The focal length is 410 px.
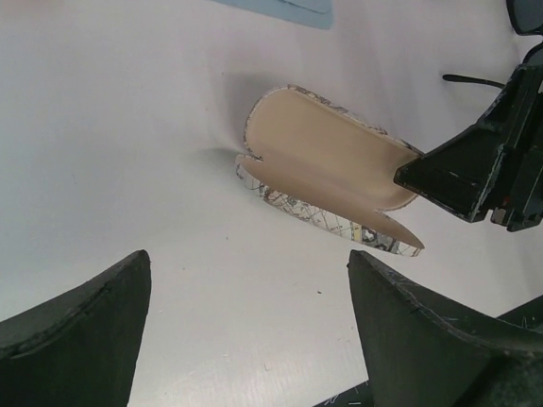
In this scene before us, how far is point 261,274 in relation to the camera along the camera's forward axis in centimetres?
29.4

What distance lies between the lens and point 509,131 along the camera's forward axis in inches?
9.75

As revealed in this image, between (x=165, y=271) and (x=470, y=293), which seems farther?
(x=470, y=293)

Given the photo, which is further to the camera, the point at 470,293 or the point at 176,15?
the point at 470,293

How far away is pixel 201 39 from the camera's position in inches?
11.97

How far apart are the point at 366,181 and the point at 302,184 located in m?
0.056

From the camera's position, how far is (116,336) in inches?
4.27

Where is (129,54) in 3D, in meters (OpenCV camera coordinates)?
(-0.097, -0.102, 0.276)

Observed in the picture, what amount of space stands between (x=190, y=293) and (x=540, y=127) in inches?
9.23

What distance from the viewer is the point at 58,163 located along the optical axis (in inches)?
9.55

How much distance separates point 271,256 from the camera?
301mm

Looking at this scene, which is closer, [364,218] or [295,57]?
[364,218]

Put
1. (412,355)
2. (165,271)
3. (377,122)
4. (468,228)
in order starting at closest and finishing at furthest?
(412,355)
(165,271)
(377,122)
(468,228)

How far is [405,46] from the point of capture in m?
0.411

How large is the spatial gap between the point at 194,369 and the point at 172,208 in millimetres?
107

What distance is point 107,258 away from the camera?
0.247m

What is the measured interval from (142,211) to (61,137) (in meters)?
0.066

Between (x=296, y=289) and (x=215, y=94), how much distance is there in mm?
157

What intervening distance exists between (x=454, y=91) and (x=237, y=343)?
1.125 ft

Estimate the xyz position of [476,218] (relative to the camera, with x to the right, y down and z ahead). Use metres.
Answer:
(0.134, 0.010, 0.271)

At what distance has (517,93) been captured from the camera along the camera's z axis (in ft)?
0.805

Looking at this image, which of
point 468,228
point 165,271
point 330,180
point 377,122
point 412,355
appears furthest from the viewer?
point 468,228

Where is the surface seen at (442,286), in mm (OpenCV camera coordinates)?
(158, 77, 381)
